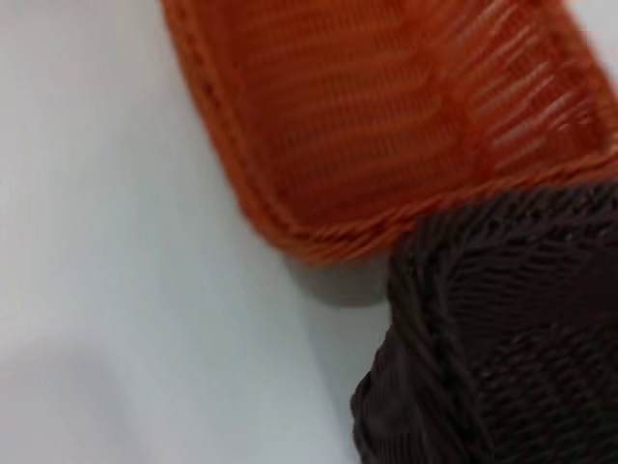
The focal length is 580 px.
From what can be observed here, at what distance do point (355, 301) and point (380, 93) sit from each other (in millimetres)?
137

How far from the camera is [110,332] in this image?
30.2 centimetres

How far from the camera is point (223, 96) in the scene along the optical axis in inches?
10.63

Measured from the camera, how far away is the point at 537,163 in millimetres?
338

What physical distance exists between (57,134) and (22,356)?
0.410 ft

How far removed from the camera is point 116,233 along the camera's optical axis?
32.1cm

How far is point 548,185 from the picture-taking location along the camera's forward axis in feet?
0.896

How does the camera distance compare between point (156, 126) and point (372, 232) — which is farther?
point (156, 126)

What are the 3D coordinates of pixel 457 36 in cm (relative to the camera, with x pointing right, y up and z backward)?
(9.1, 12.7, -37.9)

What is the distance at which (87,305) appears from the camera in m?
0.304

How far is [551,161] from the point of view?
1.088 feet

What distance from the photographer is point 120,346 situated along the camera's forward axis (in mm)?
300

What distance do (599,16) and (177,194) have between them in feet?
1.136

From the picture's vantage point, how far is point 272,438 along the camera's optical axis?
29.6 cm

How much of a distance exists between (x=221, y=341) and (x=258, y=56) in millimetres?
178

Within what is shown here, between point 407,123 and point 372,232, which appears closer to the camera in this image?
point 372,232

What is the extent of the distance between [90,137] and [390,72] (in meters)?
0.190

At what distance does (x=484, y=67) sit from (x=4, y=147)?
0.286m

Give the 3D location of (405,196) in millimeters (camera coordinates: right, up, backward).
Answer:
(54, 22, -350)

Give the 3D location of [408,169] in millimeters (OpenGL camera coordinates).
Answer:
(57, 39, -358)
